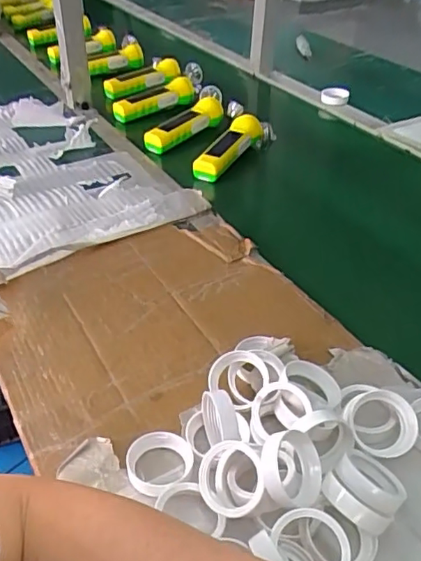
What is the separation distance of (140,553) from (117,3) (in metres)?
0.823

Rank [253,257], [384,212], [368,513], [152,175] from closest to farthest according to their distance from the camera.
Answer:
1. [368,513]
2. [253,257]
3. [152,175]
4. [384,212]

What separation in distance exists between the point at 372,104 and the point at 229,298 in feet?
1.580

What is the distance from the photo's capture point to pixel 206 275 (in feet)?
2.032

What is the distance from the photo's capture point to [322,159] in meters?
0.887

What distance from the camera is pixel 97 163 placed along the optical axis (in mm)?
754

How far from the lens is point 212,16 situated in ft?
3.063

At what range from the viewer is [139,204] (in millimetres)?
688

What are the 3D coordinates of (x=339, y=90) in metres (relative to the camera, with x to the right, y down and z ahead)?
(0.203, -0.300, 0.873)

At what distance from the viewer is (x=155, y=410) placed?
48.1 centimetres

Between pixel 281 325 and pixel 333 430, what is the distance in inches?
5.64

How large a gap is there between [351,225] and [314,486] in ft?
1.827

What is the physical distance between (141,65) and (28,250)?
1.334 feet

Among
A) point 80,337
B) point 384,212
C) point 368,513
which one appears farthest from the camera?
point 384,212

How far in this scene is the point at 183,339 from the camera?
548 millimetres

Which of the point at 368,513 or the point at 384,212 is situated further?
the point at 384,212

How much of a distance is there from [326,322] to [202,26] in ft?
2.158

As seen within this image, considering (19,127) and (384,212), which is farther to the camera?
(384,212)

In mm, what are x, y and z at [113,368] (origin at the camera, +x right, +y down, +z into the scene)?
(-94, 85, 516)

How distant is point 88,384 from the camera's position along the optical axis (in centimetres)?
49.6

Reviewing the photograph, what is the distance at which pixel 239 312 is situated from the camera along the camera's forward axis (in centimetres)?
57.4

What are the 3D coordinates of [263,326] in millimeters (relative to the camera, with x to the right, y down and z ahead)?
(55, 48, 558)

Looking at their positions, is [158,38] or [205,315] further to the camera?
[158,38]
